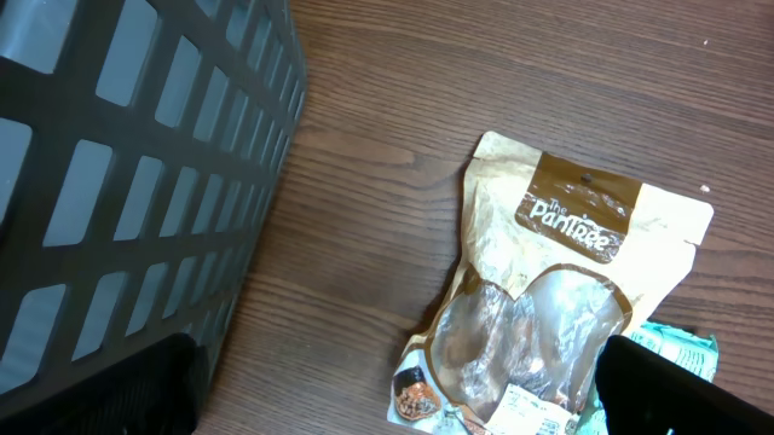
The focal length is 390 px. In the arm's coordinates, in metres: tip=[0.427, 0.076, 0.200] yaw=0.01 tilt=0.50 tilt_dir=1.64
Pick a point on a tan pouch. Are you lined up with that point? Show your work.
Tan pouch: at (582, 237)
Spot straight below the gripper: (396, 276)
Error right in the image ≈ 0.130 m
Error up in the image ≈ 0.032 m
Image right, in the arm's axes = (cos(yaw), sin(yaw)) = (cos(0.01), sin(0.01)) = (1.000, 0.010)
Image up, in the arm's axes = (-sin(yaw), cos(yaw)) = (-0.010, 1.000)
Move = error right * image right + error up * image up = 0.130 * (1.000, 0.010) + 0.032 * (-0.010, 1.000) = (0.130, 0.033) m
Target = tip + move = (0.427, 0.076) + (0.130, 0.033) = (0.557, 0.109) m
Length of the move = sqrt(0.130^2 + 0.033^2) = 0.134 m
Lined up (within 0.02 m)? 0.134 >= 0.02, so no
